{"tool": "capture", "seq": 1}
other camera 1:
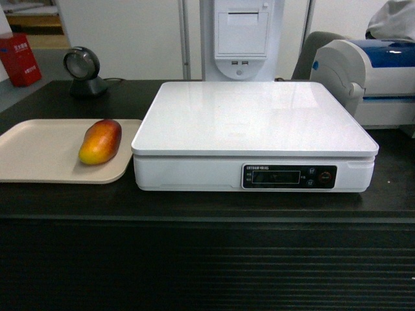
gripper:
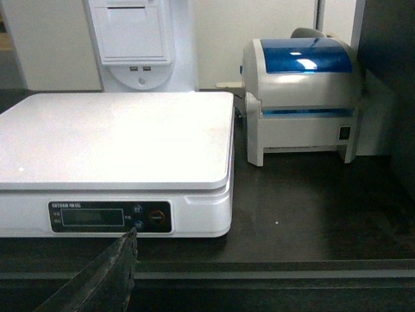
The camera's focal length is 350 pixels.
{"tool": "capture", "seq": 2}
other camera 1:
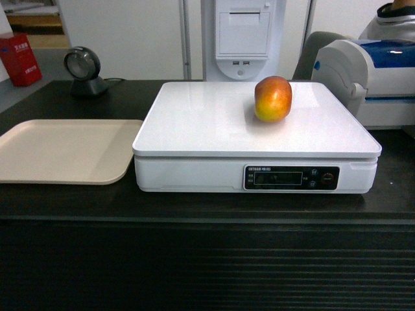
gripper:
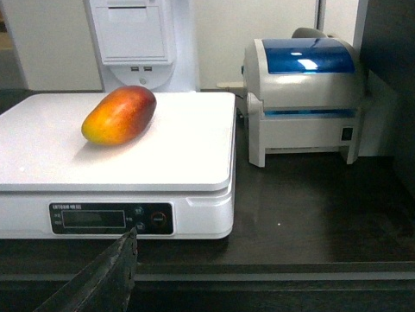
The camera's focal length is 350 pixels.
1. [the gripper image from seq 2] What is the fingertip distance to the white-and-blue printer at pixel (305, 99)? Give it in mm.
Looks like 421 millimetres.
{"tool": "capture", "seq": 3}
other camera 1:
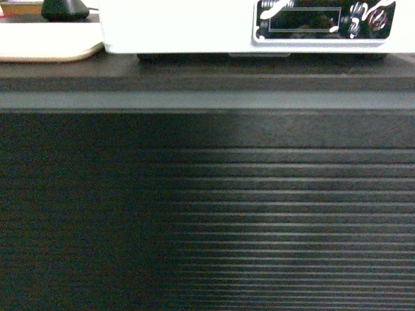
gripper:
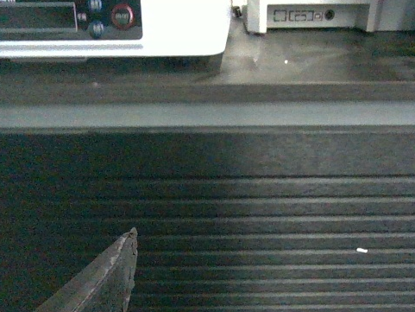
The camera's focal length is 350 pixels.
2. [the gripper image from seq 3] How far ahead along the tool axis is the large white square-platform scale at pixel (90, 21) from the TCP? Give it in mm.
216 millimetres more.
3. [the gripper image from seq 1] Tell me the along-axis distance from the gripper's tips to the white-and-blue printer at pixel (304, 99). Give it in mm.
404 millimetres along the approach axis.
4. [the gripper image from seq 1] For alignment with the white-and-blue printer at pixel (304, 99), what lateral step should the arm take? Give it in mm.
It comes to 73 millimetres to the right.
